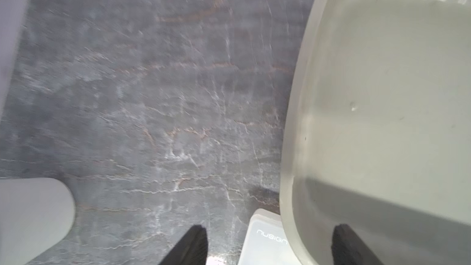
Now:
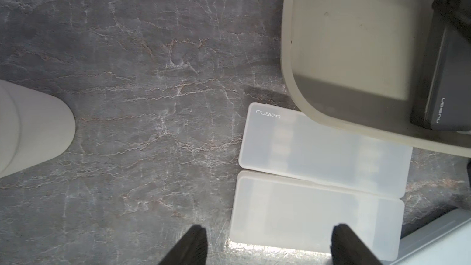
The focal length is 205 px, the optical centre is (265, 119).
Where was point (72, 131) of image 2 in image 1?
[72, 218]
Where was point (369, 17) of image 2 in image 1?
[419, 108]
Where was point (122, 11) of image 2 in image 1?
[129, 95]
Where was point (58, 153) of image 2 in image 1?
[55, 243]
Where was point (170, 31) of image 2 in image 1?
[173, 118]
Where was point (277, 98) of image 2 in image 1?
hidden
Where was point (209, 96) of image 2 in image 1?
[209, 195]
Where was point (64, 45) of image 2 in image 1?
[74, 129]
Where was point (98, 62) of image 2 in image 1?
[102, 148]
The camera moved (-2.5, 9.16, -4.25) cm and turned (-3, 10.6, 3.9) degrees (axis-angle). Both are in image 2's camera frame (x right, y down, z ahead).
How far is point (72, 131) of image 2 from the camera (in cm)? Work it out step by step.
Same point in image 1: (72, 218)
Lens distortion: small, but non-square pixels can throw off triangulation
Depth by eye ≈ 22.2 cm
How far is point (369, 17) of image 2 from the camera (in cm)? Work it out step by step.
Same point in image 1: (419, 108)
Lens distortion: small, but non-square pixels can throw off triangulation
Depth by eye ≈ 25.8 cm
